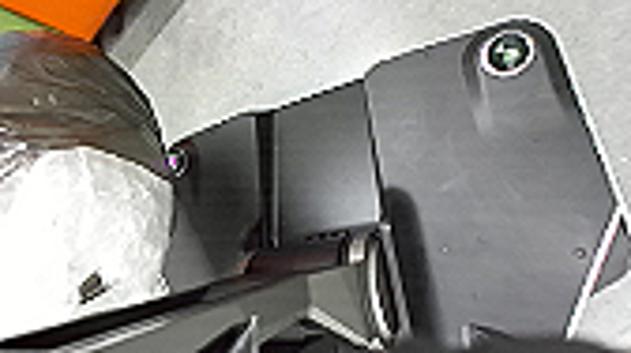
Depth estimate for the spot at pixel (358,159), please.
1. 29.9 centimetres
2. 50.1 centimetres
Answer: 2.
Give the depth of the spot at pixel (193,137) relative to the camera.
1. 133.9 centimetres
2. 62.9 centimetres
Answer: 2.
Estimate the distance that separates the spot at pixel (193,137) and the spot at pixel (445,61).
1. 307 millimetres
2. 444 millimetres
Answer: 2.
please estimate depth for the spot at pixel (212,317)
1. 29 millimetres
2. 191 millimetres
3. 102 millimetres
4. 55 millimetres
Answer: 2.
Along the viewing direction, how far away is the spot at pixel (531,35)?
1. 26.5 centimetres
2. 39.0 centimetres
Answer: 2.
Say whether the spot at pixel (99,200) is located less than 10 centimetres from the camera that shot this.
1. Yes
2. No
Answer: 2.
